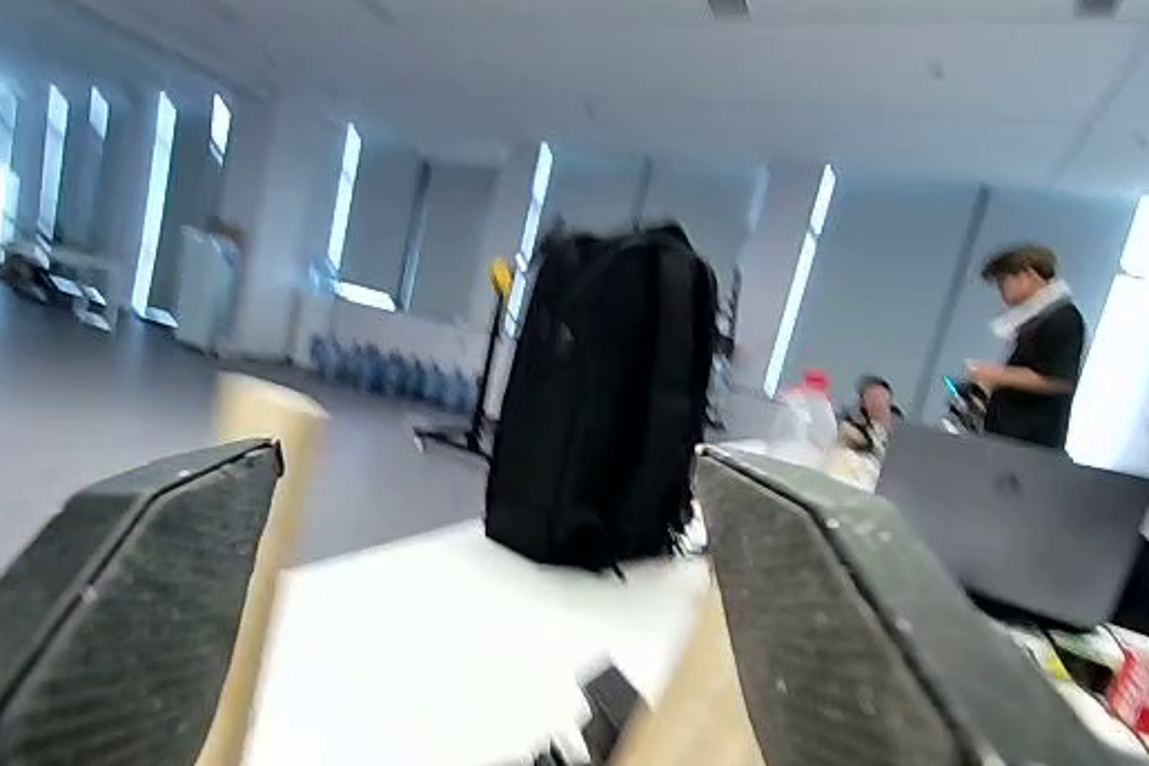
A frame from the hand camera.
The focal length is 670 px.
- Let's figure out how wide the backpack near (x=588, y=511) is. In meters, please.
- 0.251 m or so.
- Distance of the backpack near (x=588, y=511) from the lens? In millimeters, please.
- 818 mm from the camera.
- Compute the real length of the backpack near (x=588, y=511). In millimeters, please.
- About 404 mm.
